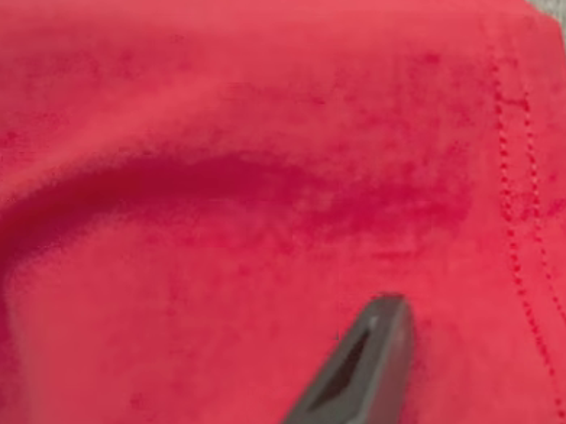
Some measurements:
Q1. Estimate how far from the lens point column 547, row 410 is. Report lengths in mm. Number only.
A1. 96

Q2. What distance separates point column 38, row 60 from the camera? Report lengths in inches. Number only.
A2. 4.7

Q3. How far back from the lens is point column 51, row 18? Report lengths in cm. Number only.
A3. 12.0

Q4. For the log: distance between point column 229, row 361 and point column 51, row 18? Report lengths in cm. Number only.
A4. 5.6

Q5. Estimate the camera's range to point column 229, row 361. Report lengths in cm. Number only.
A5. 11.0

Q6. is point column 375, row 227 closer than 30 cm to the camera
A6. yep

